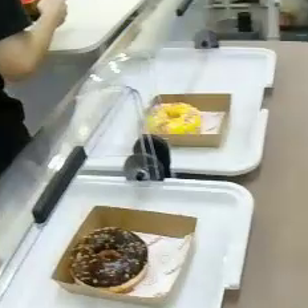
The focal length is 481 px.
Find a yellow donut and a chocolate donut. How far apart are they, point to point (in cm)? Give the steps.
Yellow donut: at (174, 118), depth: about 77.6 cm
Chocolate donut: at (108, 258), depth: about 55.5 cm
Difference in the image plane: about 22.2 cm
Depth difference = 77.6 - 55.5 = 22.1 cm
Distance = sqrt(difference in the image plane^2 + depth difference^2) = sqrt(22.2^2 + 22.1^2) = 31.3 cm
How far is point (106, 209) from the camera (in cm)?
61.6
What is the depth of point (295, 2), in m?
2.636
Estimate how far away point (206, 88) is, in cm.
90.6
